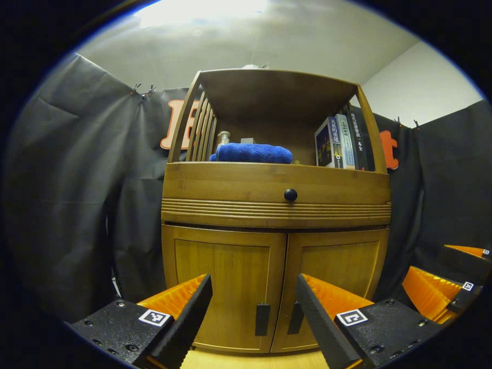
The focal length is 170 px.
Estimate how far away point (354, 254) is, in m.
0.325
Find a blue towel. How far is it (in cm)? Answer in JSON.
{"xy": [253, 152], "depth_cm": 37.1}
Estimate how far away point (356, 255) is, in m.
0.325
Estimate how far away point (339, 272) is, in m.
0.324
